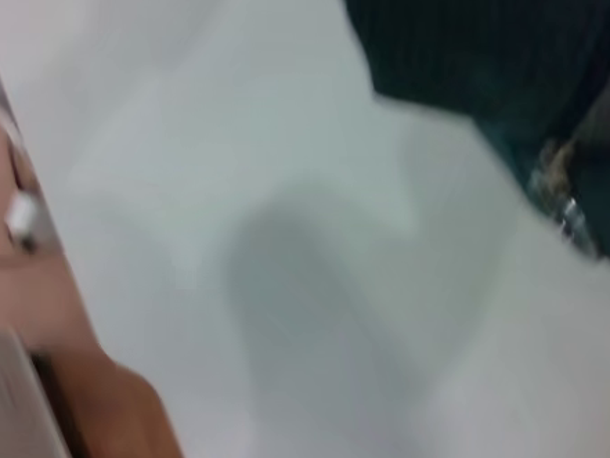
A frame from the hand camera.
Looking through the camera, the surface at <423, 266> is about 37.5 cm away.
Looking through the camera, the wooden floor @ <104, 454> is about 157.9 cm away.
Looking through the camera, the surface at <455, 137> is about 38.7 cm away.
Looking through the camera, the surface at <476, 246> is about 36.4 cm away.
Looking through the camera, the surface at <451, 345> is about 35.6 cm away.
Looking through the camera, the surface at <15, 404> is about 156.9 cm away.
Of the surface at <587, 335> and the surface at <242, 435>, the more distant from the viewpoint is the surface at <242, 435>.
